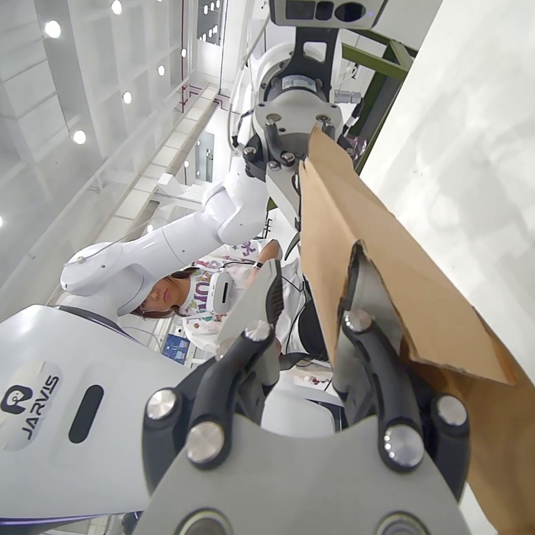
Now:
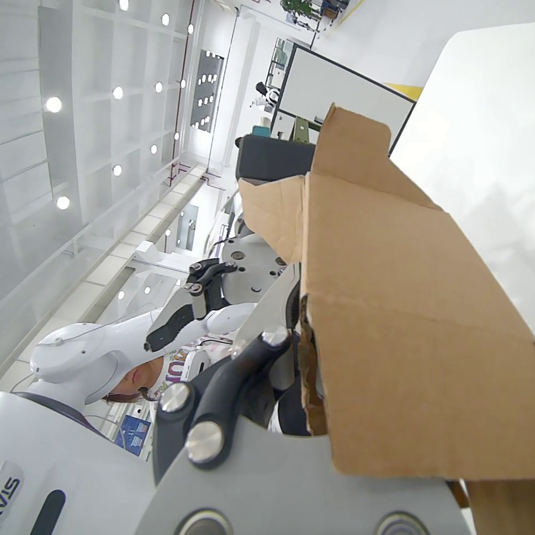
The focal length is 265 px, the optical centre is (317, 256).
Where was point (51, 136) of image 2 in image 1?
[56, 65]
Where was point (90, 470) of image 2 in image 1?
[124, 368]
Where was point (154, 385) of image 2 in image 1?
[184, 302]
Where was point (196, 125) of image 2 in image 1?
[204, 38]
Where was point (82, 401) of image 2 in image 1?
[114, 312]
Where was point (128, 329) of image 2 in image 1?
[143, 244]
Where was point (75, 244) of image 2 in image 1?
[98, 179]
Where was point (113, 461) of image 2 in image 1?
[145, 361]
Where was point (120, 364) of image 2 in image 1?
[145, 279]
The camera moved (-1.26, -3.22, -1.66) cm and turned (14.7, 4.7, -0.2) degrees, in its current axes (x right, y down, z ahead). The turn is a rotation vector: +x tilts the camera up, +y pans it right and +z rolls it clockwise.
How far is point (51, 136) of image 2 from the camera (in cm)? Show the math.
Same point in image 1: (56, 65)
Lens distortion: too large to triangulate
Depth ≈ 369.0 cm
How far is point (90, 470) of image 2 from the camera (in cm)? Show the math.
Same point in image 1: (124, 368)
Lens distortion: too large to triangulate
Depth ≈ 30.6 cm
